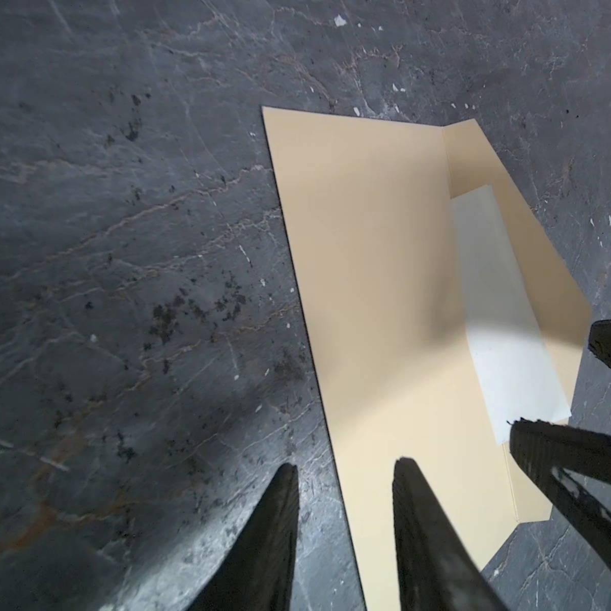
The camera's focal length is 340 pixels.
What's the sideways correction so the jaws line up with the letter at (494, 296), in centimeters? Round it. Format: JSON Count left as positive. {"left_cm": -8}
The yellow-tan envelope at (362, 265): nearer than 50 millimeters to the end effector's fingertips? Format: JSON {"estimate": false}
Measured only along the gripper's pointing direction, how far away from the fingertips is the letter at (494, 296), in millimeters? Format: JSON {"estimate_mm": 104}
